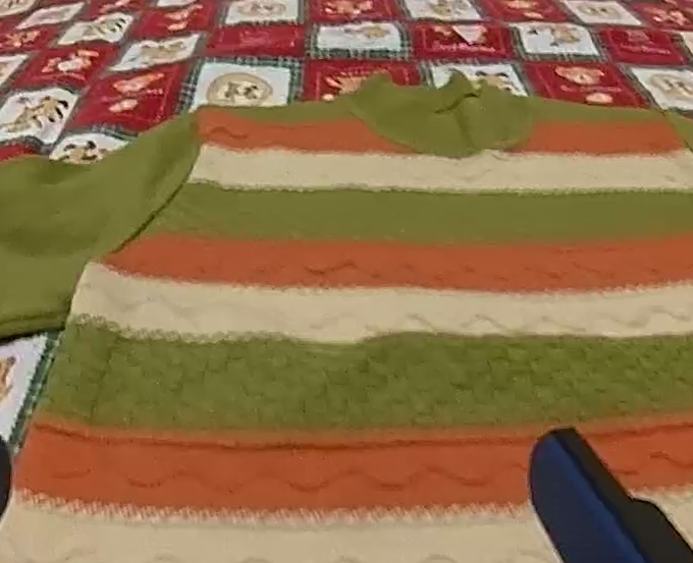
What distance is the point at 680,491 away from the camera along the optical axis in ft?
0.659

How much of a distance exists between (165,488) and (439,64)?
0.392 metres

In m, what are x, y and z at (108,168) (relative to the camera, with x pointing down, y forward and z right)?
(-0.070, 0.364, -0.147)

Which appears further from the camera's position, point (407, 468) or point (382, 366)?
point (382, 366)

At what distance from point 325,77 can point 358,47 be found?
4.9 centimetres

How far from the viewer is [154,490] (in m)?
0.205

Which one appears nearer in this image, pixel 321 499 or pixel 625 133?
pixel 321 499

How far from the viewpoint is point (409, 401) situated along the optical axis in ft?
0.768

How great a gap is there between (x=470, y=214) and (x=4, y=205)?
0.265 m

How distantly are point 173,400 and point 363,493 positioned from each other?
0.082 meters

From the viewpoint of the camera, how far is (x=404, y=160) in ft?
1.215

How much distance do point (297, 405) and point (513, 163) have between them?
21.5 centimetres

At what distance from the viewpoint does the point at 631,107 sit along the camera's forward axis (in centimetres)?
43.3

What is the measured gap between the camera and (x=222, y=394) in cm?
23.7

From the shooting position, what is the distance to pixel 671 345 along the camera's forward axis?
9.81 inches

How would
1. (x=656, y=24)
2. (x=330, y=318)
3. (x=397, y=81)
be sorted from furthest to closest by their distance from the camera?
(x=656, y=24) > (x=397, y=81) > (x=330, y=318)

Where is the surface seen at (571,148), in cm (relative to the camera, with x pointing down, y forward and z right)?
(-8.4, 38.0, 14.7)

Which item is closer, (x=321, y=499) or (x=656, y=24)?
(x=321, y=499)

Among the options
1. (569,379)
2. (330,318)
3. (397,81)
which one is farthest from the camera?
(397,81)

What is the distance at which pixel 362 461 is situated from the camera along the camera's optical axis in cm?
21.6

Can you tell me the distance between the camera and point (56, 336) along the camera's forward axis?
10.56 inches

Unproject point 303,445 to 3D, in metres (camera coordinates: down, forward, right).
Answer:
(0.059, 0.220, -0.015)

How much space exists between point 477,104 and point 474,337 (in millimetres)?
204
